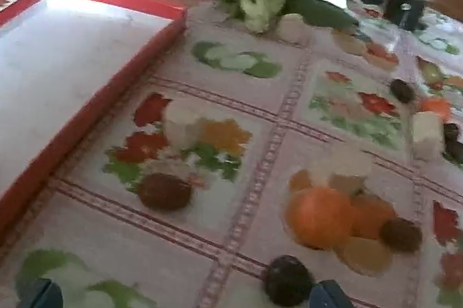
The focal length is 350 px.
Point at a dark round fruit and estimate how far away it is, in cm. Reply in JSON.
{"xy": [288, 281], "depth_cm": 16.7}
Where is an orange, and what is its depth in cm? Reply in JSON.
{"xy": [319, 212], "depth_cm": 18.3}
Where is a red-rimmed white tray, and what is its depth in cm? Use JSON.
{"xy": [22, 86], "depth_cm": 27.3}
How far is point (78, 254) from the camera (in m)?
0.19
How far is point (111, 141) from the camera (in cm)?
24.0
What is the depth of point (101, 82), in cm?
27.6
